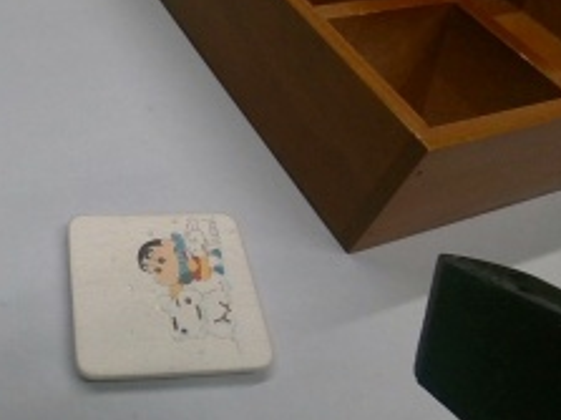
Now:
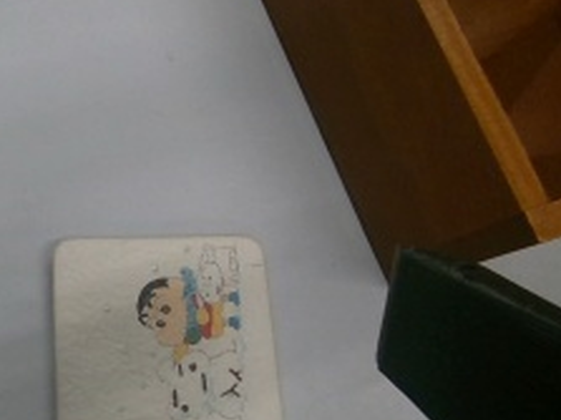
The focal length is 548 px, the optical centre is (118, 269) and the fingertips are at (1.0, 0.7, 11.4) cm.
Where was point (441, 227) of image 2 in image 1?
[367, 176]
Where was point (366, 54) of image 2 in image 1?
[289, 77]
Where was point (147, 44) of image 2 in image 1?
[131, 100]
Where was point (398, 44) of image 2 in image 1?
[308, 60]
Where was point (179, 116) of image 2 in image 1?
[160, 143]
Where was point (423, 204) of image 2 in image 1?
[351, 165]
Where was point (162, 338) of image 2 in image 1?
[160, 280]
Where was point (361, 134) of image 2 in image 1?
[298, 137]
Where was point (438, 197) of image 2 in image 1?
[359, 153]
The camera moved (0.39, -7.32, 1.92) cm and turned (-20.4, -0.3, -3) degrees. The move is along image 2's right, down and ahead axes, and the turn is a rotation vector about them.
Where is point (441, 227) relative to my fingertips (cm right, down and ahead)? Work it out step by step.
Same point in image 1: (367, 176)
Lens distortion: small
Without the rotation = (367, 176) rotated by (20.4, 0.3, 3) degrees = (415, -32)
Shift in y = -32 - 227 = -259 px
Pixels from centre = -32 - 269 = -301 px
Depth = (focal length * move down - pixels from centre * move ahead) / shift = (548 * (-7.32) - (-301) * 1.92) / (-259) = (-4011.36 - (-577.92)) / (-259) = -3433.44 / (-259) = 13.3 cm
Right of the camera = (x - centre x) * depth / focal length = (441 - 118) * 13.3 / 548 = 7.8 cm
Down from the camera = (y - centre y) * depth / focal length = (227 - 269) * 13.3 / 548 = -1.0 cm
From the fingertips = (right, down, depth) - fingertips = (7.8, -1.0, 13.3) - (1.0, 0.7, 11.4) = (6.8, -1.7, 1.9) cm
Would closing now pinch that exact spot? no
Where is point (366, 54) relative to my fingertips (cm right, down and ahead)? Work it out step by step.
Same point in image 1: (289, 77)
Lens distortion: small
Without the rotation = (289, 77) rotated by (20.4, 0.3, 3) degrees = (349, -174)
Shift in y = -174 - 54 = -228 px
Pixels from centre = -174 - 269 = -443 px
Depth = (focal length * move down - pixels from centre * move ahead) / shift = (548 * (-7.32) - (-443) * 1.92) / (-228) = (-4011.36 - (-850.56)) / (-228) = -3160.8 / (-228) = 13.9 cm
Right of the camera = (x - centre x) * depth / focal length = (366 - 118) * 13.9 / 548 = 6.3 cm
Down from the camera = (y - centre y) * depth / focal length = (54 - 269) * 13.9 / 548 = -5.5 cm
From the fingertips = (right, down, depth) - fingertips = (6.3, -5.5, 13.9) - (1.0, 0.7, 11.4) = (5.3, -6.2, 2.5) cm
Would closing now pinch that exact spot? no
